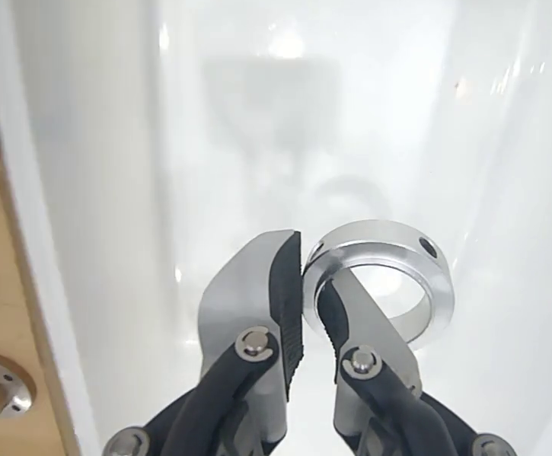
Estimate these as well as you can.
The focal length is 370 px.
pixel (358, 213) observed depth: 8.0 inches.
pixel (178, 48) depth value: 7.1 inches.
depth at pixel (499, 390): 9.7 inches.
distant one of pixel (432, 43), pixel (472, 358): Pixel (472, 358).
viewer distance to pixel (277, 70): 7.1 inches.
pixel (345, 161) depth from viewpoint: 7.7 inches.
